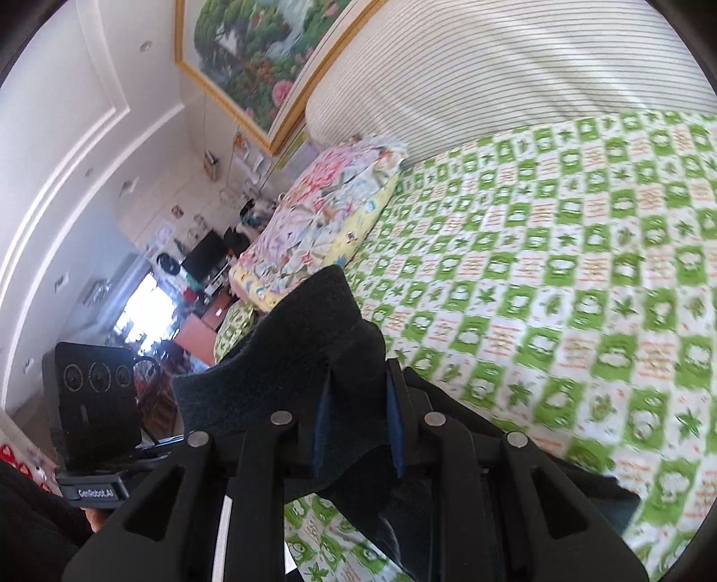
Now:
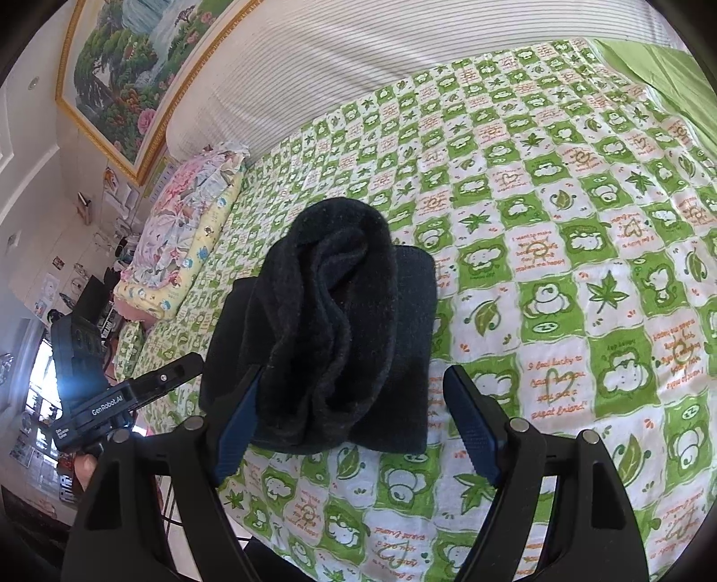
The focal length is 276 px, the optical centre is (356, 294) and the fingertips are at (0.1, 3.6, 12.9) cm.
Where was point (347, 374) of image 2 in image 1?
out of view
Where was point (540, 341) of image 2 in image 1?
out of view
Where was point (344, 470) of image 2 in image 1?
out of view
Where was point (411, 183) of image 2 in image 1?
[631, 299]
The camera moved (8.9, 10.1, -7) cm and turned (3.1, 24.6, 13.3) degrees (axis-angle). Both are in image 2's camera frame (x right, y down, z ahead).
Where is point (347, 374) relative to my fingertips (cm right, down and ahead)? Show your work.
In image 1: out of view, so can't triangulate
Estimated depth ≈ 13.4 cm
Right of the camera = (x − centre x) × depth ÷ focal length = (347 − 356) × 13.4 ÷ 276 = -0.4 cm
Down from the camera = (y − centre y) × depth ÷ focal length = (374 − 294) × 13.4 ÷ 276 = 3.9 cm
From the fingertips = (right, down, depth) − fingertips = (-0.4, 3.9, 13.4) − (0.1, 3.6, 12.9) = (-0.5, 0.3, 0.5) cm
Between the fingers? yes
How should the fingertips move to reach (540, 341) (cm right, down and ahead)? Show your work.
In image 1: out of view, so can't triangulate
Estimated depth ≈ 12.2 cm
Right of the camera ≈ 9.9 cm
Down from the camera ≈ 2.5 cm
From the fingertips = (right, down, depth) − fingertips = (9.9, 2.5, 12.2) − (0.1, 3.6, 12.9) = (9.8, -1.1, -0.7) cm
Between the fingers? no
